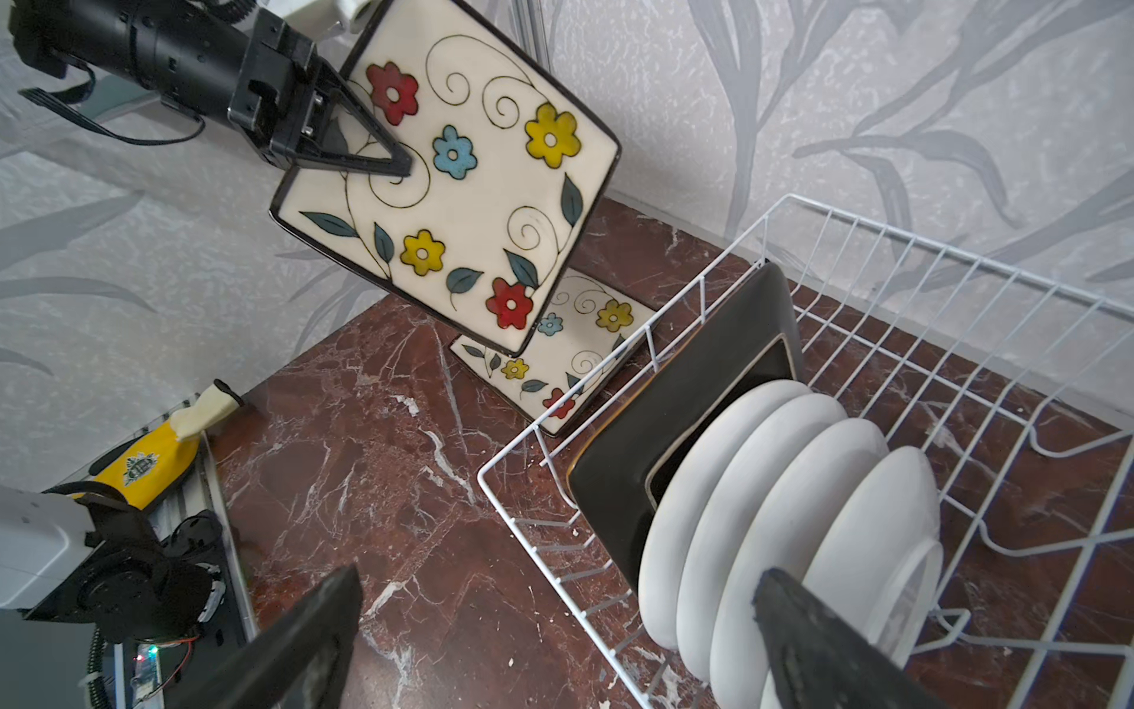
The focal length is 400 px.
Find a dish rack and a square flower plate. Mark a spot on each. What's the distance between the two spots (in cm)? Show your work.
Dish rack: at (939, 335), depth ≈ 45.0 cm
Square flower plate: at (462, 234), depth ≈ 33.4 cm
Difference in the image plane ≈ 51.8 cm
Depth difference = 45.0 − 33.4 = 11.6 cm
Straight-line distance = √(difference in the image plane² + depth difference²) = √(51.8² + 11.6²) = 53.1 cm
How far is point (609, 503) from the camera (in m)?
0.219
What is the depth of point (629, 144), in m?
0.665
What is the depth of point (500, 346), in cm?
34.8
